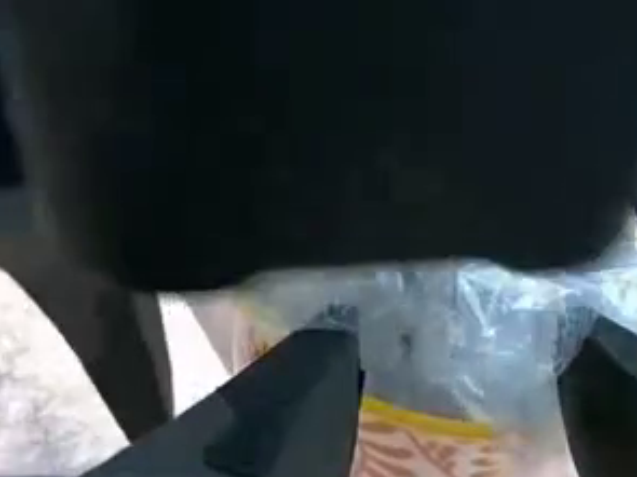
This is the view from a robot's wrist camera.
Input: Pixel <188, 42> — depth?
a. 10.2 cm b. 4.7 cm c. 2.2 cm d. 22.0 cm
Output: b
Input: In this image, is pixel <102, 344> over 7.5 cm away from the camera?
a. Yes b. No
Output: a
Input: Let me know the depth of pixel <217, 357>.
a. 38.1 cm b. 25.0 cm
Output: b
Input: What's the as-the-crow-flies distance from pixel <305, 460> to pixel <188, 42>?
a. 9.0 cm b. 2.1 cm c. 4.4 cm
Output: c
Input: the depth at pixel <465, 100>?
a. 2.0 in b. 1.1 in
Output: a
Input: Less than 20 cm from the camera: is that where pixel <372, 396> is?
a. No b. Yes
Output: b
